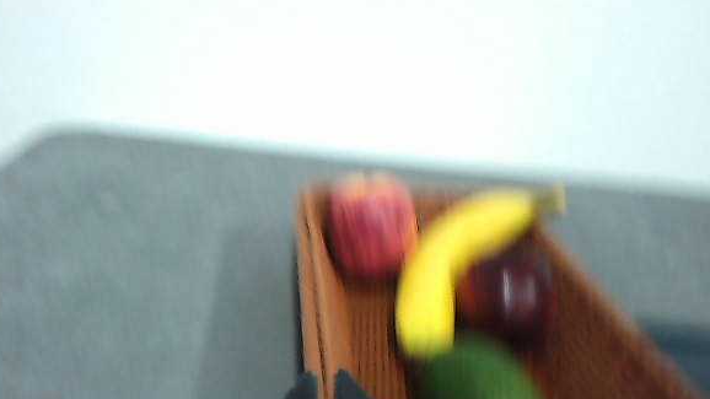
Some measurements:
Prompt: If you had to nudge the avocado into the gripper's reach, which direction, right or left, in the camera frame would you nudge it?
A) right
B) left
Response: B

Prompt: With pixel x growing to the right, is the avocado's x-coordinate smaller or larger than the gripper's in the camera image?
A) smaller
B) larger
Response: B

